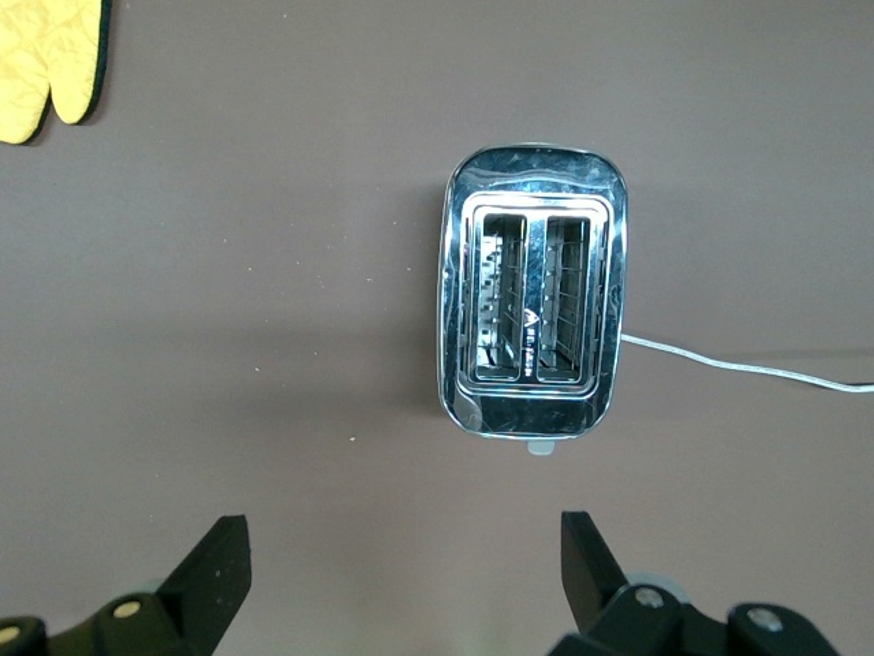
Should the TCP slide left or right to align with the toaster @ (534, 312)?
right
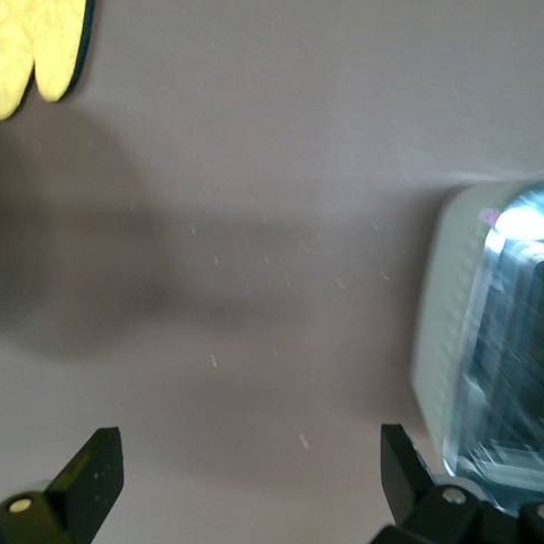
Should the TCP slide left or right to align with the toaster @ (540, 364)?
right
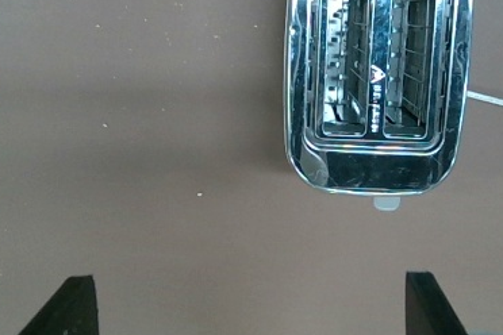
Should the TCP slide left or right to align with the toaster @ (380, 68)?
right
